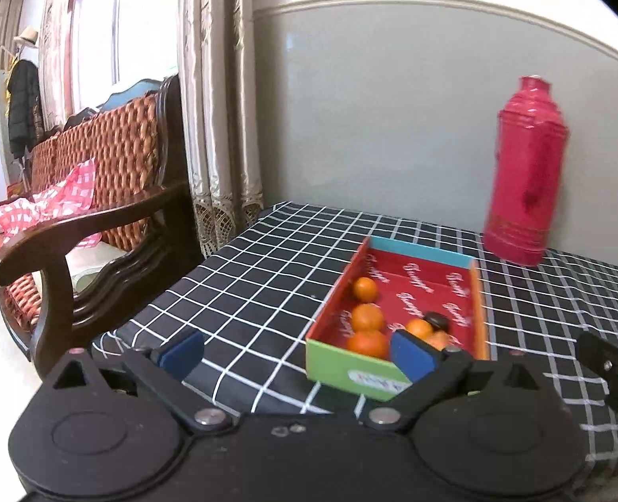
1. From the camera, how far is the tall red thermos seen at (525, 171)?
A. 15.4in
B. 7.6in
A.
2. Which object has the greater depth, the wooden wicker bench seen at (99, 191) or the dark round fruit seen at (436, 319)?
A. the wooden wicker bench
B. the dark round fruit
A.
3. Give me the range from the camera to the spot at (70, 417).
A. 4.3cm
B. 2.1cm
A.
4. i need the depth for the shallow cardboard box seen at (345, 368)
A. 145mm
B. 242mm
B.
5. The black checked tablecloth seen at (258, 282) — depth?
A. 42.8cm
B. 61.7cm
A.
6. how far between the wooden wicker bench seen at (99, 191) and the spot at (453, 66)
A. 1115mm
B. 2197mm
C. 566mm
A.
